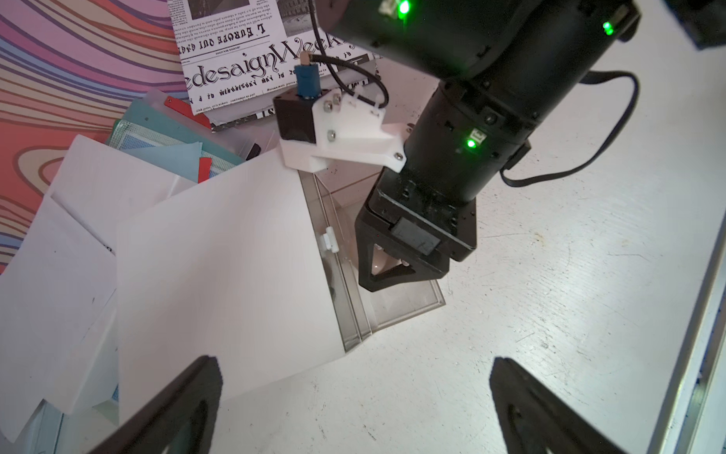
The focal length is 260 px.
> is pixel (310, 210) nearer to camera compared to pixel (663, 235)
yes
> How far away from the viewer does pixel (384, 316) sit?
~30.2 cm
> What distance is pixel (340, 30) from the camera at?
~9.9 cm
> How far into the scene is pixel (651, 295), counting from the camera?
~25.7 cm
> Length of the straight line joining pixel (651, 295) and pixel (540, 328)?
~11.0 cm
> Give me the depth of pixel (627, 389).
~24.3 cm
